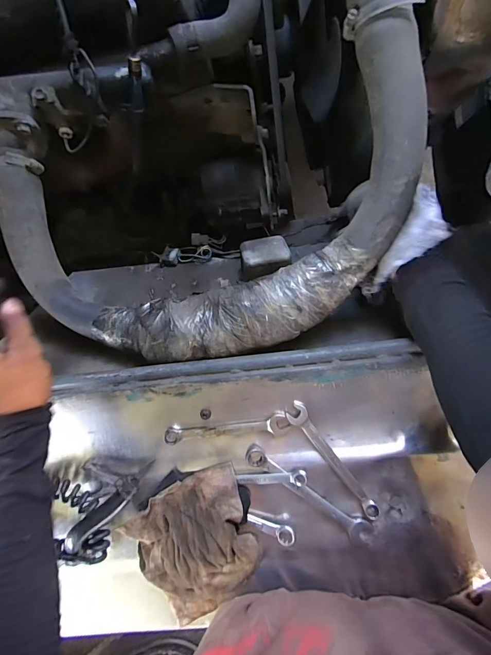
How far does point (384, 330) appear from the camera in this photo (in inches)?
18.23

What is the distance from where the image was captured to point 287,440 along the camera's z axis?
42.9cm

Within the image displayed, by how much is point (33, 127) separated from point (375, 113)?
16.00 inches

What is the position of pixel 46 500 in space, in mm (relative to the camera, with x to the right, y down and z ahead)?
(-189, 164, 344)

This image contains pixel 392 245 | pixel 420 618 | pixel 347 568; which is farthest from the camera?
pixel 347 568

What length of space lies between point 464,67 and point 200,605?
2.232 ft

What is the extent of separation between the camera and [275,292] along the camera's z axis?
0.406 metres

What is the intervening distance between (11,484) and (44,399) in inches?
3.08

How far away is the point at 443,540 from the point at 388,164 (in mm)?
417

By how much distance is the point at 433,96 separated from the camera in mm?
425

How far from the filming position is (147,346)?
1.416ft

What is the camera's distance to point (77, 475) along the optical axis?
1.524 feet

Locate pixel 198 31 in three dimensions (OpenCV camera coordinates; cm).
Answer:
(-5.6, -35.2, 43.2)

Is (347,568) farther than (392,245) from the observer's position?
Yes

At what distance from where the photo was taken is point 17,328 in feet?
1.158

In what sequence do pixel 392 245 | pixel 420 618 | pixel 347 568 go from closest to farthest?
pixel 420 618, pixel 392 245, pixel 347 568

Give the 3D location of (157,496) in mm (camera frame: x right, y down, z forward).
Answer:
(-104, 199, 429)

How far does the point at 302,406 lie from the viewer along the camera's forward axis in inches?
16.65

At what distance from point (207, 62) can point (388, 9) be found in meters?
0.292

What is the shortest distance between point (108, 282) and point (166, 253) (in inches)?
4.12

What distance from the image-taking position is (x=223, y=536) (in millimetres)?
400

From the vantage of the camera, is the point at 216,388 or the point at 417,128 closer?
the point at 417,128

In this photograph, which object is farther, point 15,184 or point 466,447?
point 15,184
